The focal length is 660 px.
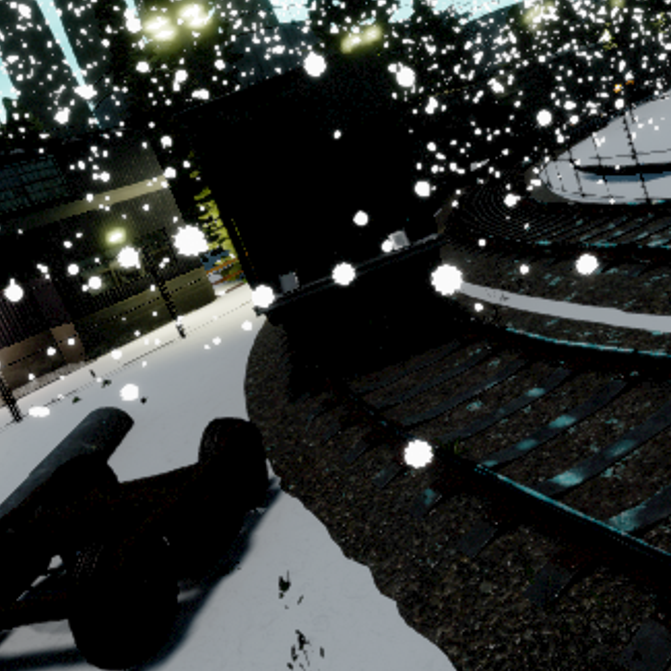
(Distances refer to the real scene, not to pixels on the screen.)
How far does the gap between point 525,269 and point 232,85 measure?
30.0 meters

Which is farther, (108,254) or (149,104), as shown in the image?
(149,104)

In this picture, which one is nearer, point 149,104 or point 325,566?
point 325,566

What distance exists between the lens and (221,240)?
30608mm

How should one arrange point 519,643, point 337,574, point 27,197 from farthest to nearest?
point 27,197
point 337,574
point 519,643

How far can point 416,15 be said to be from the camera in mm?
51763

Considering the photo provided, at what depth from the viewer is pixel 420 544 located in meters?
5.08

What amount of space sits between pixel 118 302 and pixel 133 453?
1550 centimetres

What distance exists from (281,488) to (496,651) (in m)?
3.76

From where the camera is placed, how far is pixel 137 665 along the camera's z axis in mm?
5206

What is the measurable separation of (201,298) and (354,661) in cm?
2435

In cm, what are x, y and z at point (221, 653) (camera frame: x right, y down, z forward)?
(-81, 227, 492)

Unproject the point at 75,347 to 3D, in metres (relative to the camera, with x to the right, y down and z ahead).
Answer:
(-9.44, 0.37, 24.65)

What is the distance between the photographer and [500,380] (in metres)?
7.37

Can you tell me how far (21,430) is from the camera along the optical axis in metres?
16.5

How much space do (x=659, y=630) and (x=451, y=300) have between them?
909cm

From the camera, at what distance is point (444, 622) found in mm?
4240

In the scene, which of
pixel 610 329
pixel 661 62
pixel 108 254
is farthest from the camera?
pixel 661 62

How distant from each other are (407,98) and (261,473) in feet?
131

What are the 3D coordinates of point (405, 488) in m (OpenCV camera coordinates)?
(0.63, 1.33, 5.89)

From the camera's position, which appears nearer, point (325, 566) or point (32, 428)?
point (325, 566)

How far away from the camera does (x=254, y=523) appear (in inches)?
264

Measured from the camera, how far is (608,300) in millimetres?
8842
